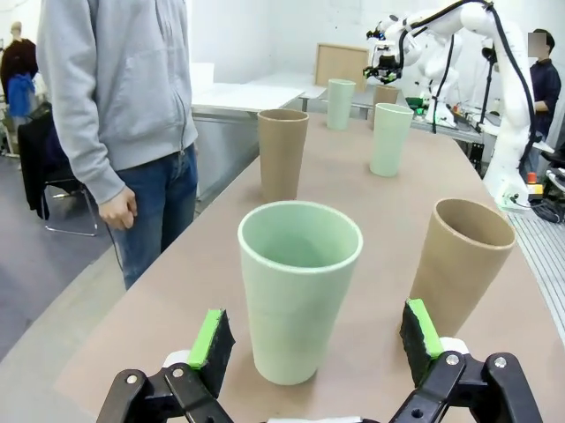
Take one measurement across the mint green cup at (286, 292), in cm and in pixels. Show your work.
Actual size ≈ 7.2 cm
Opposite edges: (247, 297), (347, 286)
Size in pixels = √((347 − 247)² + (297 − 286)²) = 101 px
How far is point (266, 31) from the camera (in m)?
3.030
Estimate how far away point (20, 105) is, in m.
2.424
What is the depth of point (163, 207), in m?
0.838
